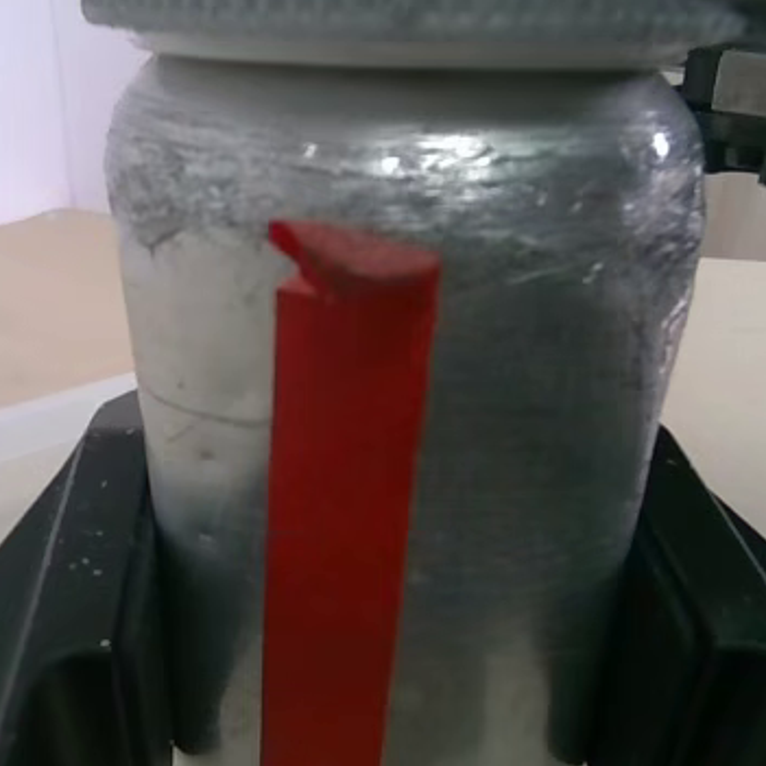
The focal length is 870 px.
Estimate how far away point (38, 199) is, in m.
0.839
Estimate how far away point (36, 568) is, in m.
0.065
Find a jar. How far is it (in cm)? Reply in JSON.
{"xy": [411, 424], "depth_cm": 5.6}
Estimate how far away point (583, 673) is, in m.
0.069
